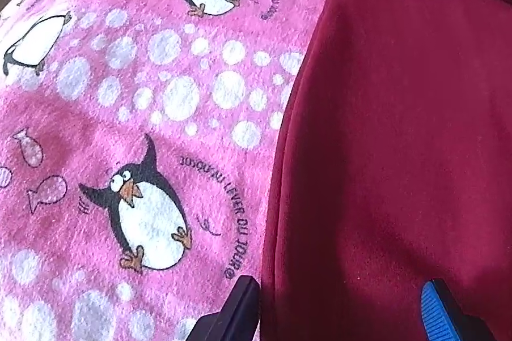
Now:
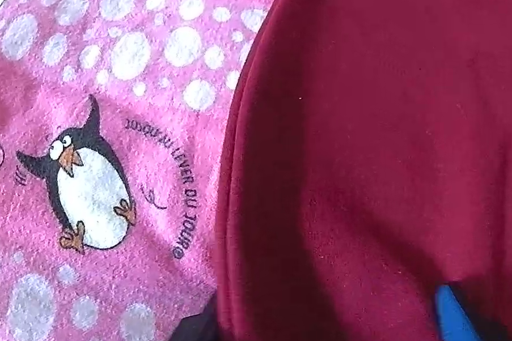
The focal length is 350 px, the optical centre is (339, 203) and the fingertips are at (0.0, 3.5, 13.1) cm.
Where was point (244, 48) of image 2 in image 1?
[284, 91]
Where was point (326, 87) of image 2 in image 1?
[360, 125]
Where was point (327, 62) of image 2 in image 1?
[360, 102]
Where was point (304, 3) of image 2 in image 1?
[336, 46]
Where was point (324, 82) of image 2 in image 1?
[357, 121]
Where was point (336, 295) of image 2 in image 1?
[371, 312]
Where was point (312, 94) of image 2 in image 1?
[347, 132]
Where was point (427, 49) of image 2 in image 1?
[450, 83]
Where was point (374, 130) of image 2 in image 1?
[403, 163]
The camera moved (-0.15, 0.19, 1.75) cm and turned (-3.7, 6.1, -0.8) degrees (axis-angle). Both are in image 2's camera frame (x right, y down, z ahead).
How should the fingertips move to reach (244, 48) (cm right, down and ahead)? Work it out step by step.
Same point in image 1: (284, 91)
Lens distortion: too large to triangulate
Depth by eye ~ 14.0 cm
Right of the camera ~ -4.2 cm
Down from the camera ~ -6.8 cm
From the fingertips = (right, down, depth) - fingertips = (-4.2, -6.8, 14.0) - (0.0, 3.5, 13.1) = (-4.2, -10.3, 0.9) cm
Between the fingers? no
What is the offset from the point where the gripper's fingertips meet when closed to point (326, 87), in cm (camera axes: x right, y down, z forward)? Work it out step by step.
Same point in image 1: (360, 125)
Lens distortion: too large to triangulate
Depth by eye ~ 14.1 cm
Right of the camera ~ -0.5 cm
Down from the camera ~ -4.9 cm
From the fingertips = (right, down, depth) - fingertips = (-0.5, -4.9, 14.1) - (0.0, 3.5, 13.1) = (-0.5, -8.4, 1.0) cm
Between the fingers? no
